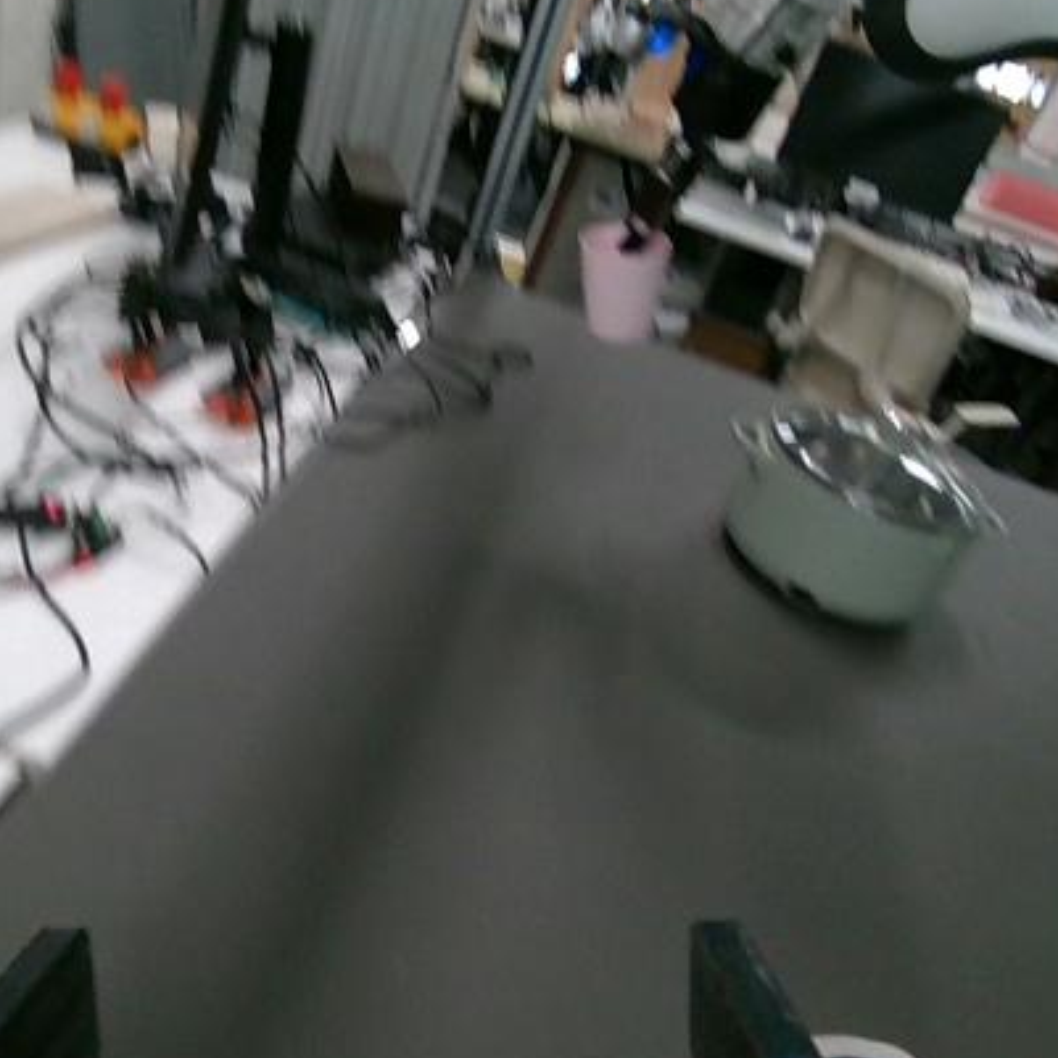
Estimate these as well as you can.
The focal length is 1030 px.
need width of the pot
A) 24.2cm
B) 42.9cm
=> A
